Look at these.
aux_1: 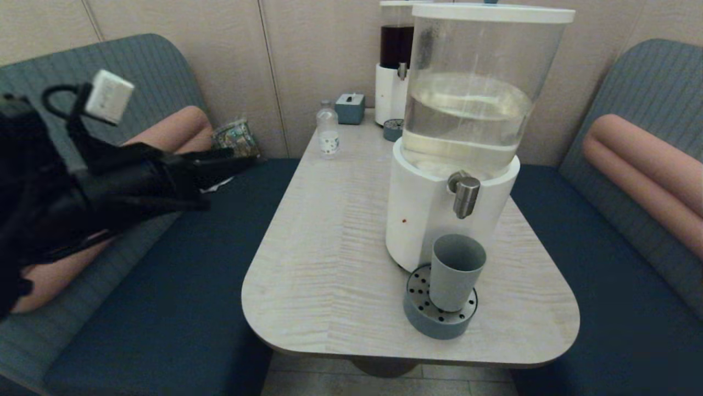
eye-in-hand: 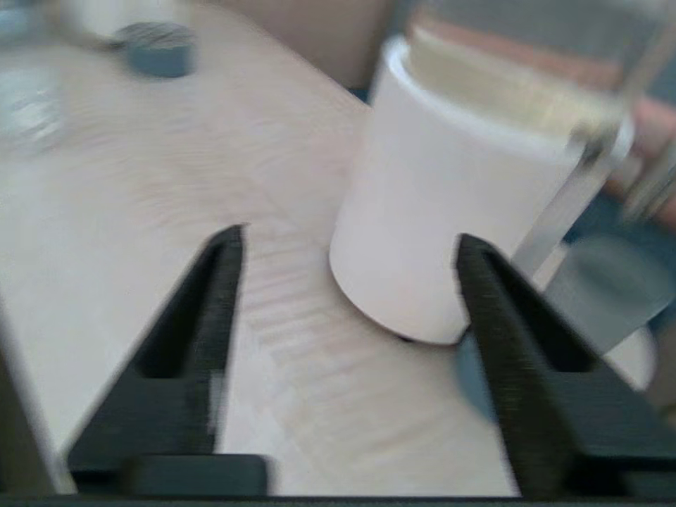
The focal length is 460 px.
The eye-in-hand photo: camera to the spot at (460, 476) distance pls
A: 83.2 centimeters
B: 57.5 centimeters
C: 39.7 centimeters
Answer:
C
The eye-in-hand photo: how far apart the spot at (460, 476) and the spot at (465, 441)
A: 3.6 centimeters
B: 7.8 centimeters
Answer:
A
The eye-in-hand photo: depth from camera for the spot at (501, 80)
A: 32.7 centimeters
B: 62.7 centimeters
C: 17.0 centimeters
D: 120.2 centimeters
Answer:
A
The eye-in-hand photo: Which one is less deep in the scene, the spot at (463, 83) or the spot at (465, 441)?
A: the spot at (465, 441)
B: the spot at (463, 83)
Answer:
B
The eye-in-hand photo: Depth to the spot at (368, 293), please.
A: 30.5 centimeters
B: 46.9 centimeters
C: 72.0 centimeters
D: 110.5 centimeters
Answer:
B
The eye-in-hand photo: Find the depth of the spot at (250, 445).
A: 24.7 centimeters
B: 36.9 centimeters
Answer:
B
